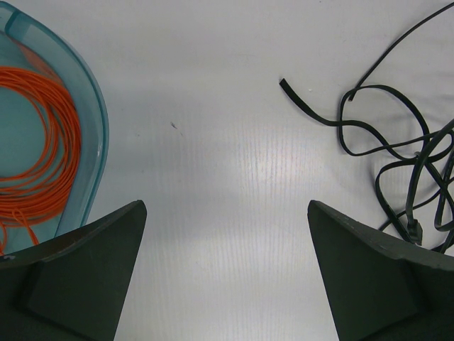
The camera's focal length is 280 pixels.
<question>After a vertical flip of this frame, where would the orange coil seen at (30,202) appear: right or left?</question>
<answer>Left</answer>
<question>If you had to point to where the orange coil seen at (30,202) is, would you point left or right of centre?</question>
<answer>Left</answer>
